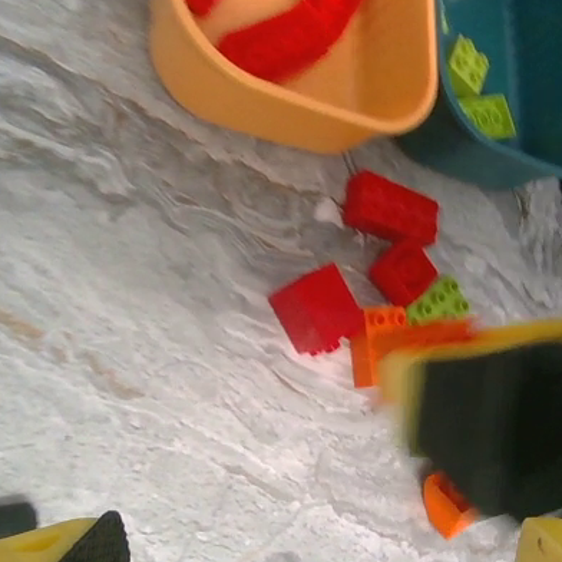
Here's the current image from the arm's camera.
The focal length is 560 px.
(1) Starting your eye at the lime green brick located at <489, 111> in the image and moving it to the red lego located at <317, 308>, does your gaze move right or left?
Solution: left
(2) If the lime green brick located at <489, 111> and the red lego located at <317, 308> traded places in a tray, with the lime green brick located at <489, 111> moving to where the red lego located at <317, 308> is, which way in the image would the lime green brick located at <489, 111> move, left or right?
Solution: left
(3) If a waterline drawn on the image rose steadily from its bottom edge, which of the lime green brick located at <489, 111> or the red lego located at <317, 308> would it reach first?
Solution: the red lego
